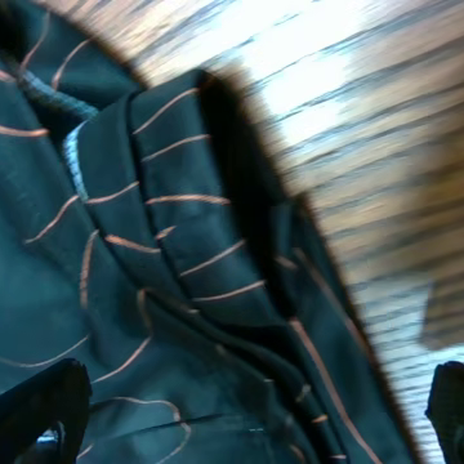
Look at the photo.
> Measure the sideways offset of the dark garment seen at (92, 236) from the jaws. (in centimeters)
3.6 centimeters left
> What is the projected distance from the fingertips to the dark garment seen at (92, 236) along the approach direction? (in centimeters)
about 1.0 centimeters
